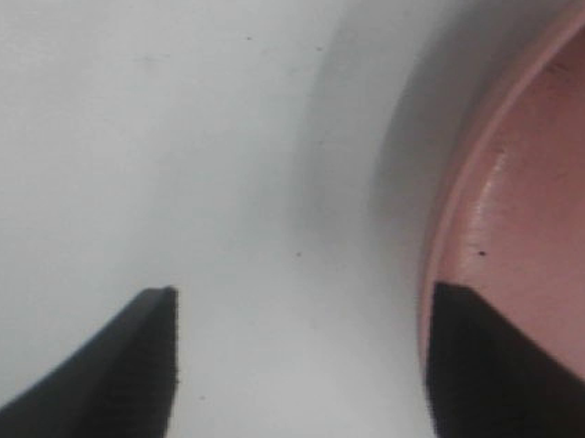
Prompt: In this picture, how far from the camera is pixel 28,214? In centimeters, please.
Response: 17.5 cm

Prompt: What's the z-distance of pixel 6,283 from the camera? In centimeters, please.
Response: 18.0 cm

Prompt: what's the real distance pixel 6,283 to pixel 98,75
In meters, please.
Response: 0.059 m

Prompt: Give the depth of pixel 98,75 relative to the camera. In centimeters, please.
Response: 16.7 cm

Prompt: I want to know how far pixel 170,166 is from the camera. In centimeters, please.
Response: 17.3 cm

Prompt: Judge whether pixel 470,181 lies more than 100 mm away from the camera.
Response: yes

